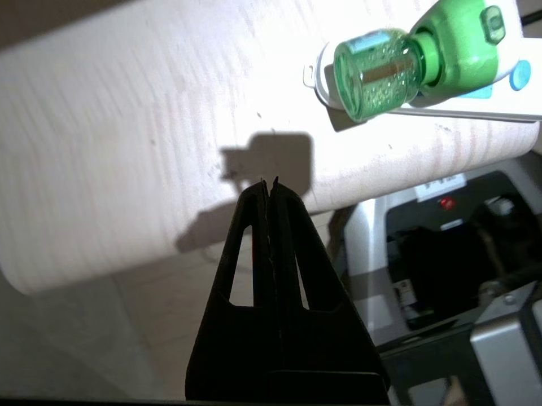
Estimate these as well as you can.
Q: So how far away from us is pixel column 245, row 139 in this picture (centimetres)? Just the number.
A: 30.6
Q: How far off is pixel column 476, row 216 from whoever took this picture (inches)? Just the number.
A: 34.1
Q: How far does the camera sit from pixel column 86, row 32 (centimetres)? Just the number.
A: 29.5
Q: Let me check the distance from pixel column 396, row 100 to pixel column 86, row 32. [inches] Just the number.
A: 9.9
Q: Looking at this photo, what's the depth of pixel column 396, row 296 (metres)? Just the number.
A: 0.885
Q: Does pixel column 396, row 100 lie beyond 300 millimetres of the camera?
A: nope
